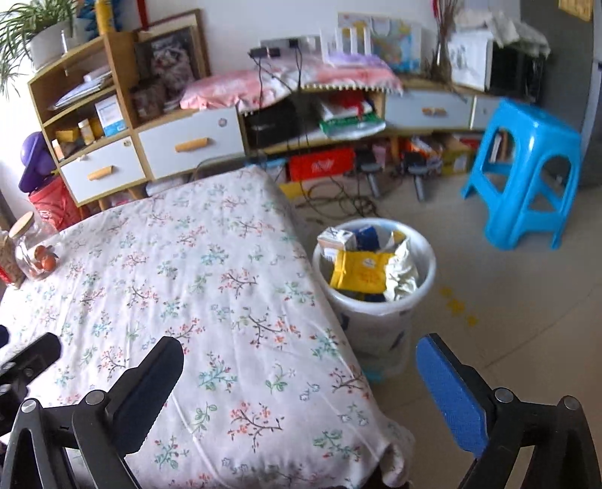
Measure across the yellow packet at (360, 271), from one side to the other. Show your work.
Actual span: about 6.0 cm
Edge pixels: (358, 291), (364, 251)
Span in the image = sqrt((364 - 358)^2 + (291 - 251)^2) = 40 px
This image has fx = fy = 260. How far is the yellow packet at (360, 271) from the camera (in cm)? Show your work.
Depth = focal length * actual span / span in the image = 260 * 6.0 / 40 = 39.0 cm
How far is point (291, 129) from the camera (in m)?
0.918
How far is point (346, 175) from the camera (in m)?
1.073
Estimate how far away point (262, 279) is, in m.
0.365
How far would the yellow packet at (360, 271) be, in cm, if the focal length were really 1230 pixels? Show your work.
Depth = focal length * actual span / span in the image = 1230 * 6.0 / 40 = 184.5 cm
